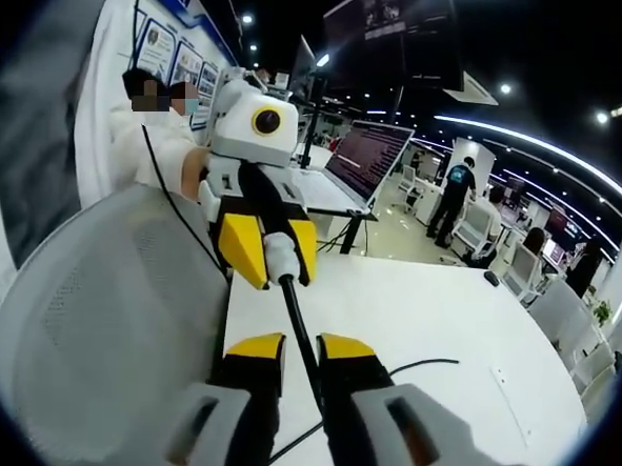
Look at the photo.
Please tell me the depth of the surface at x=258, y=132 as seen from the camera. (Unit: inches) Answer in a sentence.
Seen from the camera, the surface at x=258, y=132 lies at a depth of 7.0 in.

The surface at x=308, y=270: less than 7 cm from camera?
nope

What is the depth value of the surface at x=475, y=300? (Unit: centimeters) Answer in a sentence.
The z-distance from the camera to the surface at x=475, y=300 is 58.4 cm.

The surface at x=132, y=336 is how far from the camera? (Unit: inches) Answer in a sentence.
The estimated depth of the surface at x=132, y=336 from the camera is 6.1 in.

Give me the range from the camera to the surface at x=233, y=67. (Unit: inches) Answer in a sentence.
The distance between the lens and the surface at x=233, y=67 is 130.4 in.

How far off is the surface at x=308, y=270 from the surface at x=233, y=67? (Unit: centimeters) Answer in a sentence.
The surface at x=308, y=270 lies at a distance from the surface at x=233, y=67 of about 484.6 cm.

